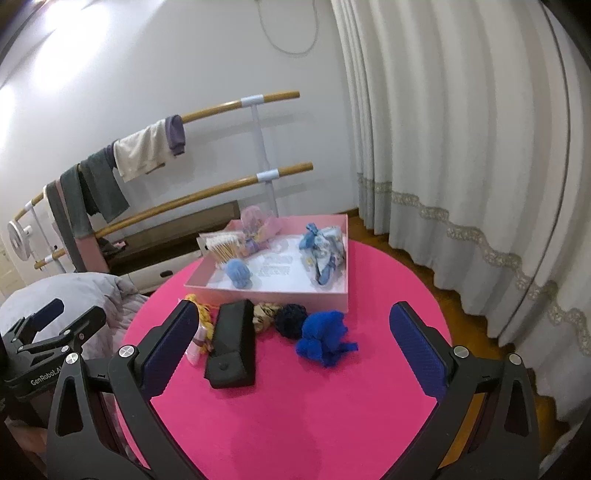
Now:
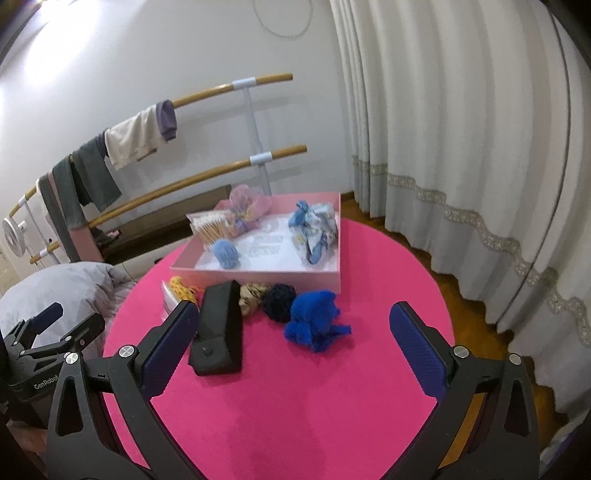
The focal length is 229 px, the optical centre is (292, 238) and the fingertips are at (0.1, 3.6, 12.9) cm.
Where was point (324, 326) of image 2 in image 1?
[333, 344]
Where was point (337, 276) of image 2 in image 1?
[345, 296]
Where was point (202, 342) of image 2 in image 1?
[217, 357]
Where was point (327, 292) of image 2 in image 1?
[336, 312]
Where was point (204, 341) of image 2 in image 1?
[219, 356]
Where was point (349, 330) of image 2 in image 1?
[356, 347]
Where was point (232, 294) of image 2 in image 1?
[246, 312]
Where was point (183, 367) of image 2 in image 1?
[198, 380]
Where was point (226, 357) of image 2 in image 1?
[241, 371]
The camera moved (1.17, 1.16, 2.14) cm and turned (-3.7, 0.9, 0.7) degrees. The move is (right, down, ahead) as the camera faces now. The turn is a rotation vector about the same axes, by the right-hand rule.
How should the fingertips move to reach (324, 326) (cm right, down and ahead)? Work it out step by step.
In image 1: (333, 344)
Lens distortion: small
Corrected for the turn = (333, 344) rotated by (3.7, -0.9, -0.7) degrees = (329, 326)
Shift in x = 329 - 324 = 5 px, too small to triangulate
Depth ~ 24.4 cm
Right of the camera ~ 3.6 cm
Down from the camera ~ 10.0 cm
Offset = (right, down, depth) - fingertips = (3.6, 10.0, 24.4) - (0.1, 3.6, 12.9) = (3.5, 6.4, 11.5) cm
If I closed now, would that point be between the fingertips? no
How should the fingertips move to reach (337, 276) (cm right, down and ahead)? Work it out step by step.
In image 1: (345, 296)
Lens distortion: small
Corrected for the turn = (345, 296) rotated by (3.7, -0.9, -0.7) degrees = (341, 280)
Shift in x = 341 - 337 = 4 px, too small to triangulate
Depth ~ 29.5 cm
Right of the camera = (x - centre x) * depth / focal length = (337 - 292) * 29.5 / 229 = 5.8 cm
Down from the camera = (y - centre y) * depth / focal length = (276 - 238) * 29.5 / 229 = 4.9 cm
Offset = (right, down, depth) - fingertips = (5.8, 4.9, 29.5) - (0.1, 3.6, 12.9) = (5.7, 1.3, 16.6) cm
If I closed now, would that point be between the fingertips? no
